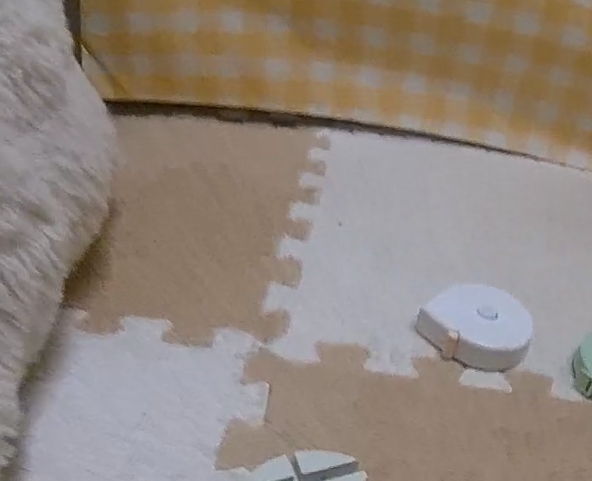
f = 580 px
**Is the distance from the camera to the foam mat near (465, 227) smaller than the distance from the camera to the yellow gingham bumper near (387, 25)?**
Yes

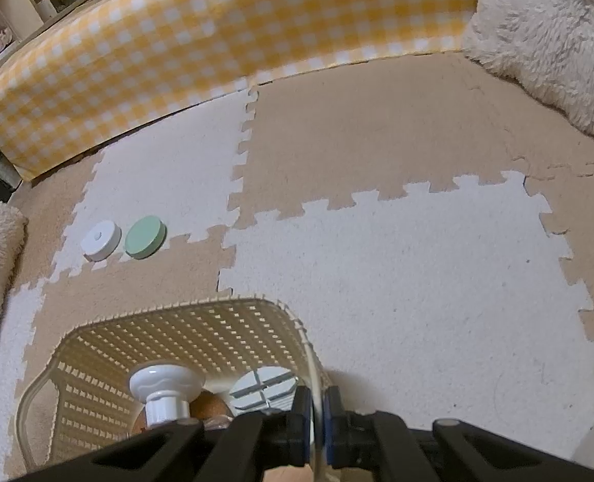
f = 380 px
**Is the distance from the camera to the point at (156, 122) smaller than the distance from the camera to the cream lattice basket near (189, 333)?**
No

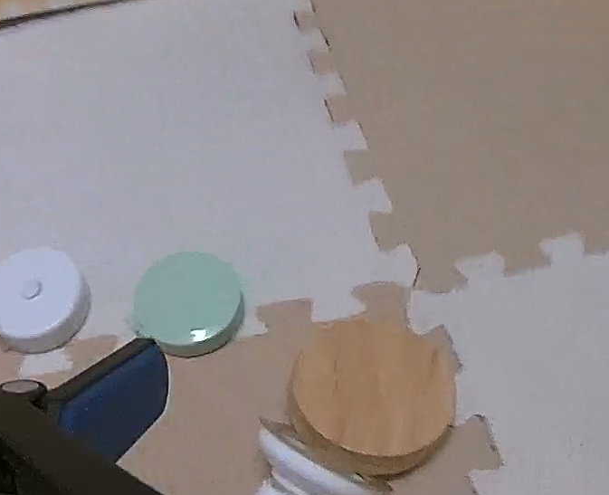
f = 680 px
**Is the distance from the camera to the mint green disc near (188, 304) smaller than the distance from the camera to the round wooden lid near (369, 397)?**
No

